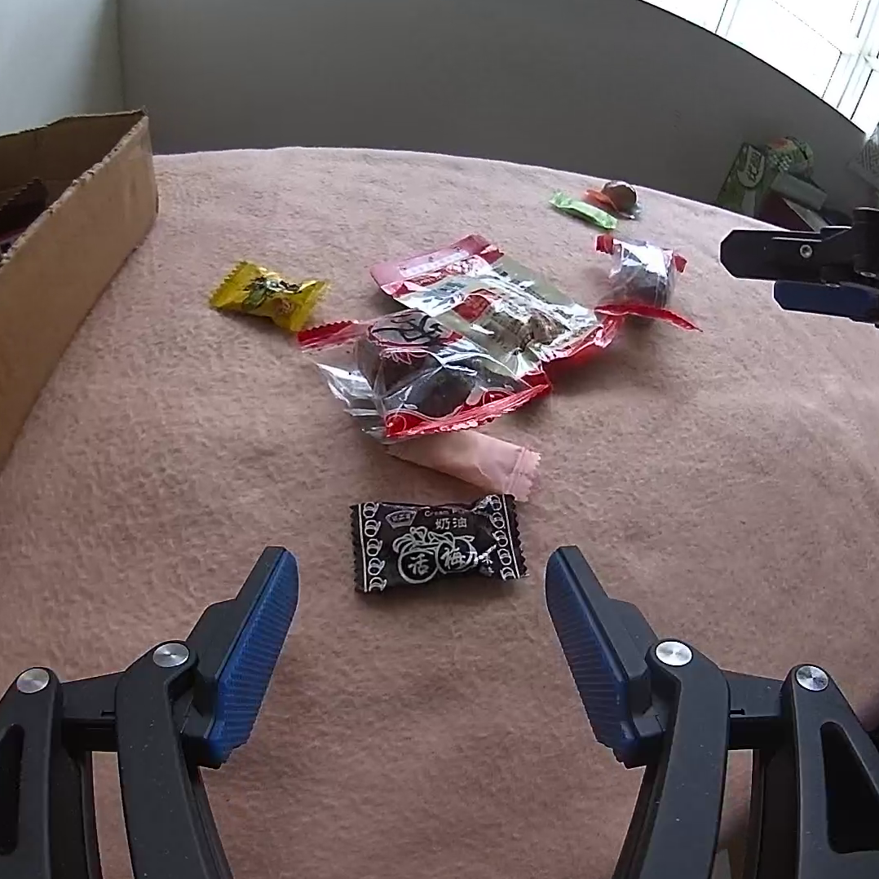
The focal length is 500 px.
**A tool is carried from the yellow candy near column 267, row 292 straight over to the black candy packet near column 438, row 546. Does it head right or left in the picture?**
Right

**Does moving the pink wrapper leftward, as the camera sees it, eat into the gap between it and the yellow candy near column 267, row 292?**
Yes

